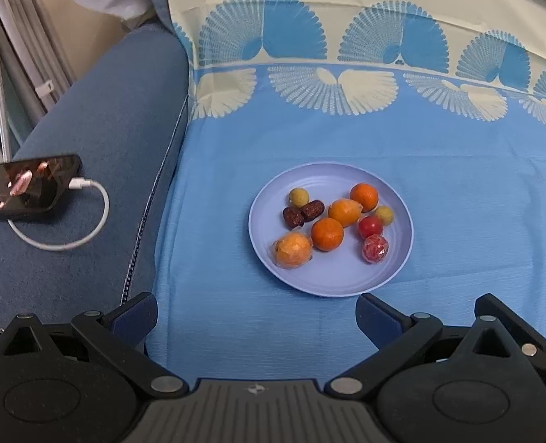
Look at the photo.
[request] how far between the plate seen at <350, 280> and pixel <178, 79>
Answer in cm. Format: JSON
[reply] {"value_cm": 44.7}
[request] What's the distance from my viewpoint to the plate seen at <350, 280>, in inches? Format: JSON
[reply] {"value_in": 13.0}
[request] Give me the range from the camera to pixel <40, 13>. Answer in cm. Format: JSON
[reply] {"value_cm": 53.9}
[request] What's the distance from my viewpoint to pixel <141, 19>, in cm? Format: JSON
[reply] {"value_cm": 54.7}
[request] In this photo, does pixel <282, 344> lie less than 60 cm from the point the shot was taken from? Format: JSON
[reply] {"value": true}
